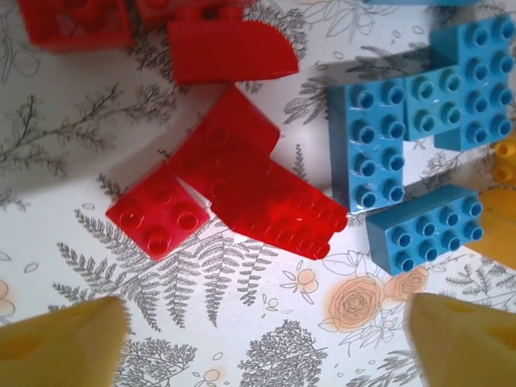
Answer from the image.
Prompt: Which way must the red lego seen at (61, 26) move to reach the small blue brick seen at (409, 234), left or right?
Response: right

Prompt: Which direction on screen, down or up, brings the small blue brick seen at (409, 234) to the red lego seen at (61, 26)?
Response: up

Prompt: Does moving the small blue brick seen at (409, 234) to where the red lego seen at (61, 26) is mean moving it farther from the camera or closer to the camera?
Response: closer

